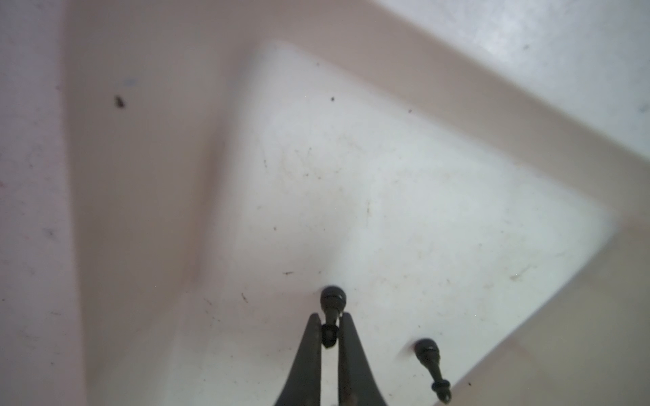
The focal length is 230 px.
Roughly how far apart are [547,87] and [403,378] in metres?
0.15

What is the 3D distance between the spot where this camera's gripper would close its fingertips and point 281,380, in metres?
0.07

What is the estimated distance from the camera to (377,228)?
0.09 metres

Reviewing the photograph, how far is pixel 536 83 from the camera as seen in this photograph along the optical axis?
7.3 cm

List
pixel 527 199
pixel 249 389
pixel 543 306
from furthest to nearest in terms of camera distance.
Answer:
pixel 249 389
pixel 543 306
pixel 527 199

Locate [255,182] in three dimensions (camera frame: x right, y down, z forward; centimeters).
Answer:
(-2.7, -0.7, 8.7)

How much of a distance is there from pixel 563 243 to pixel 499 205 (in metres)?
0.04

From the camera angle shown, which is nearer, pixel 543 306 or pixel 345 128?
pixel 345 128

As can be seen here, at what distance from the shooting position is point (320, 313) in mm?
112

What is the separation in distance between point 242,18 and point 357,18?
0.03m

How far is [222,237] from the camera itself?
97 mm

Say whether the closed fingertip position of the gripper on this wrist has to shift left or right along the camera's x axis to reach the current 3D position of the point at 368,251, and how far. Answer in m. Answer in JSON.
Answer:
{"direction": "right", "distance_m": 0.019}

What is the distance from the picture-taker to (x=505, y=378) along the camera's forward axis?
0.12 metres

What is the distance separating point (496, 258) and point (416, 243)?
3.5 centimetres

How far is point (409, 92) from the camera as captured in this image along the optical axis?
7.4 cm

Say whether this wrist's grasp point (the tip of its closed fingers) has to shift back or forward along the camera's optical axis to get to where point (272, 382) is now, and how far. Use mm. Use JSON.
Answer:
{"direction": "forward", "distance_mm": 43}

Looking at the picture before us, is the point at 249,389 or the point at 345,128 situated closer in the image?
the point at 345,128

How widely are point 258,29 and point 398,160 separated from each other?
0.06 m

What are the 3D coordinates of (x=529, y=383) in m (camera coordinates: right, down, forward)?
(0.098, 0.083, 0.109)

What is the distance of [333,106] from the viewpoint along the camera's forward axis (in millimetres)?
75

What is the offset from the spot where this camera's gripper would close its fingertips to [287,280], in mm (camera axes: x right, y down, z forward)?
(-17, -16, 11)

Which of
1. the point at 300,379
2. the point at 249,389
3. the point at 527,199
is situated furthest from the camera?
the point at 249,389

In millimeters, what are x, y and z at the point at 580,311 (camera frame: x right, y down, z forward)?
(110, 45, 98)

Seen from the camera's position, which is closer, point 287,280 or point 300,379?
point 300,379

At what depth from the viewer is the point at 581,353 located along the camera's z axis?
9.6 cm

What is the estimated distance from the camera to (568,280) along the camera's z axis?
0.332ft

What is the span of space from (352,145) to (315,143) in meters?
0.01
